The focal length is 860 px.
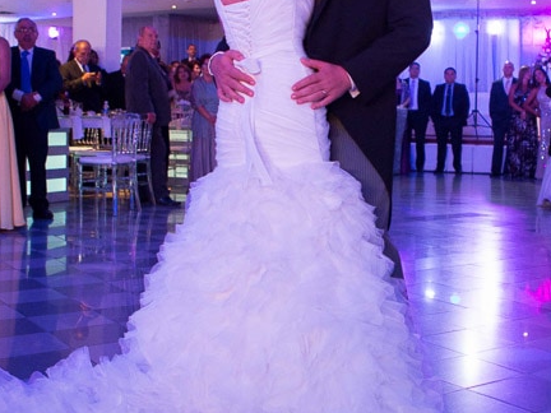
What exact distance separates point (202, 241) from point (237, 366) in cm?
35

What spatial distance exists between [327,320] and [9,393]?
1.04 meters

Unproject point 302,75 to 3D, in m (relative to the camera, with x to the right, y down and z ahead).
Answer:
(0.07, -0.34, 2.22)

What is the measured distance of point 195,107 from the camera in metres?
8.76

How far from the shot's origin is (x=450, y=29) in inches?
838

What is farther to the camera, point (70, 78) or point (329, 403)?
point (70, 78)

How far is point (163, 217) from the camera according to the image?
26.4 feet

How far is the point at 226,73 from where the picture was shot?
7.54 ft

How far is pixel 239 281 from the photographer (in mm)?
2213

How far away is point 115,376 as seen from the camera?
2460mm

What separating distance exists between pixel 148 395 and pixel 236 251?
0.45 meters

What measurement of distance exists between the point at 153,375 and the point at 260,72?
0.84 metres

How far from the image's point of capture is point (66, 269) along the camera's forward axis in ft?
17.3

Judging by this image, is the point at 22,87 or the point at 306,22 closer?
the point at 306,22

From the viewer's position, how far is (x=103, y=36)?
13.5 m

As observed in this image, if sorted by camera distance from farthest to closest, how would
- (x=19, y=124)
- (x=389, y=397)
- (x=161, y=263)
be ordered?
(x=19, y=124)
(x=161, y=263)
(x=389, y=397)

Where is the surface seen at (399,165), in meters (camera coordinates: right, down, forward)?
(2.18, -0.73, 14.93)

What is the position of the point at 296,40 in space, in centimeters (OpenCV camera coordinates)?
(6, -44, 224)

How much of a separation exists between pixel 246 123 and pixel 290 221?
30cm

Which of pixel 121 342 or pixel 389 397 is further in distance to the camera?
pixel 121 342

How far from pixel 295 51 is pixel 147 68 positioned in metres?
6.76

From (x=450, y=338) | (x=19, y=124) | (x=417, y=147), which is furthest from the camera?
(x=417, y=147)

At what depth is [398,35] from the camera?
7.38 ft
